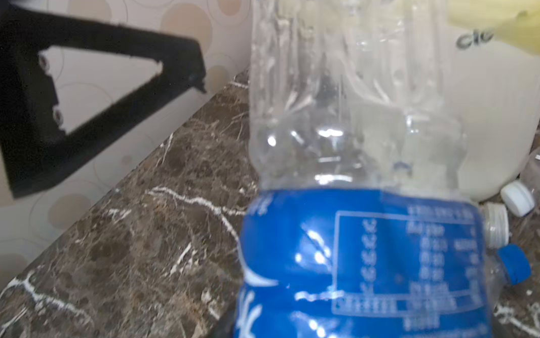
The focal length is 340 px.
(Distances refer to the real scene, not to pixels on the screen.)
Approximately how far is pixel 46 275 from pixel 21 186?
51.1 cm

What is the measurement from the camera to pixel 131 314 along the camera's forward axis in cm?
49.0

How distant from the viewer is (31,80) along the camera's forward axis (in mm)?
149

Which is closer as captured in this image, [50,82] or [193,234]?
[50,82]

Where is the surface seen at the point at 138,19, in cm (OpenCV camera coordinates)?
(-22.2, -24.7, 63.8)

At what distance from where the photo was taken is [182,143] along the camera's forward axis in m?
0.656

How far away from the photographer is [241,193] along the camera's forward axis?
524mm

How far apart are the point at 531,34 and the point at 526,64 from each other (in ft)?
0.108

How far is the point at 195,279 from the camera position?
47.7 centimetres

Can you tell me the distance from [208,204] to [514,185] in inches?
15.97

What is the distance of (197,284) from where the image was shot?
472mm

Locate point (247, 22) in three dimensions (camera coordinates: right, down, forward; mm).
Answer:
(-48, -310, 766)

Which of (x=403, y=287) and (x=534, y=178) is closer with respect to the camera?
(x=403, y=287)

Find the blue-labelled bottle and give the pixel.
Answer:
[359,130]

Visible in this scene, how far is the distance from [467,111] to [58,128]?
0.834 feet

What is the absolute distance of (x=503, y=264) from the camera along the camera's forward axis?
0.280 metres

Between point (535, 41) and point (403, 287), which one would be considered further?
point (535, 41)

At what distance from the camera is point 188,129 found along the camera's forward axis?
0.672 metres
